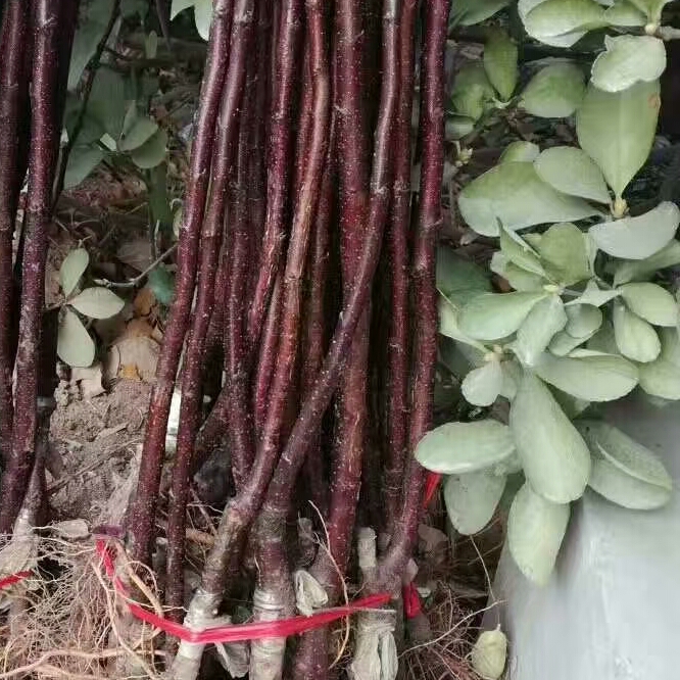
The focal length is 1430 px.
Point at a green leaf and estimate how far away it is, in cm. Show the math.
Position in the image: (516, 199)
Opposite edges: (459, 198), (592, 207)
Span in the image = √((592 − 459)² + (207 − 198)²) = 133 px
True span ≈ 5.5 cm
Distance = focal length × true span ÷ span in the image = 1430 × 5.5 ÷ 133 = 59.1 cm
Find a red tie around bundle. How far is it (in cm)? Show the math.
Position in the image: (264, 626)
Opposite edges: (126, 608), (419, 594)
Span in the image = √((419 − 126)² + (608 − 594)²) = 293 px
True span ≈ 12.7 cm
Distance = focal length × true span ÷ span in the image = 1430 × 12.7 ÷ 293 = 62.0 cm
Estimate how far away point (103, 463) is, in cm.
77.9
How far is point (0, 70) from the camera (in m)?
0.637
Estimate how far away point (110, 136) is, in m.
0.730
